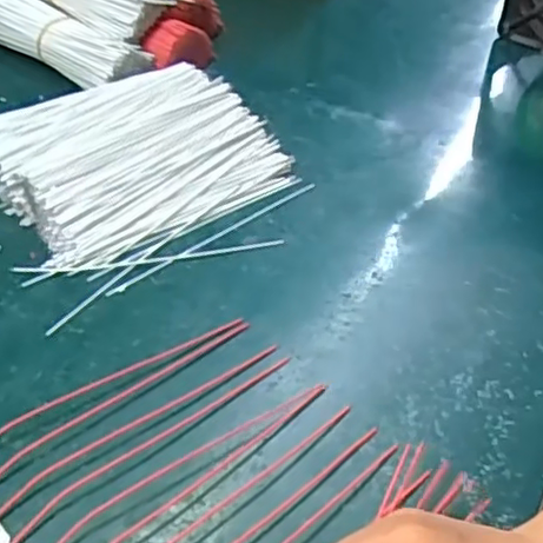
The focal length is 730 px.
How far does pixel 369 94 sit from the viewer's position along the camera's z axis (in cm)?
51.5

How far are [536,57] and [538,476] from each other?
14.98 inches

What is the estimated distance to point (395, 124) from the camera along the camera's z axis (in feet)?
1.627

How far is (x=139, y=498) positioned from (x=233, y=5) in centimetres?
41.7

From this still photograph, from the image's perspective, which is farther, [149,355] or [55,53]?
[55,53]

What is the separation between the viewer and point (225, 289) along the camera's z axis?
0.389m

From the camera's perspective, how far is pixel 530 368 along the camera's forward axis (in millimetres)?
354

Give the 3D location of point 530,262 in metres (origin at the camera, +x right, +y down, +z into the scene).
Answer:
(0.148, -0.005, 0.406)

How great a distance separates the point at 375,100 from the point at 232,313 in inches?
8.49

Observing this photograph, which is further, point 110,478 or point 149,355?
point 149,355

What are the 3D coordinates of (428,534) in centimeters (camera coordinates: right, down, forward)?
(4.9, 8.2, 22.3)

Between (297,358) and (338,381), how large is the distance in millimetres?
24

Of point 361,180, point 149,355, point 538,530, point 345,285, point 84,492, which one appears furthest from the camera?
point 361,180

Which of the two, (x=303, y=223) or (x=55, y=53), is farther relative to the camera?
(x=55, y=53)

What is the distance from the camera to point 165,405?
0.337 meters

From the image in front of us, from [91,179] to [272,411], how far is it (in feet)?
0.583

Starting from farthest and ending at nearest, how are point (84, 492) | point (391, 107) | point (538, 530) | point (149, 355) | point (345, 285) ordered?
point (391, 107), point (345, 285), point (149, 355), point (84, 492), point (538, 530)

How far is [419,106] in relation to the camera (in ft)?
1.693

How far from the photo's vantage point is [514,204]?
1.449 ft

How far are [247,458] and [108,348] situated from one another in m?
0.090

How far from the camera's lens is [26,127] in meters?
0.450

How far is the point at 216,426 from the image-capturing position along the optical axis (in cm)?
33.1

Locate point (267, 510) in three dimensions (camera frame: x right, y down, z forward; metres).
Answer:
(-0.001, 0.100, 0.306)
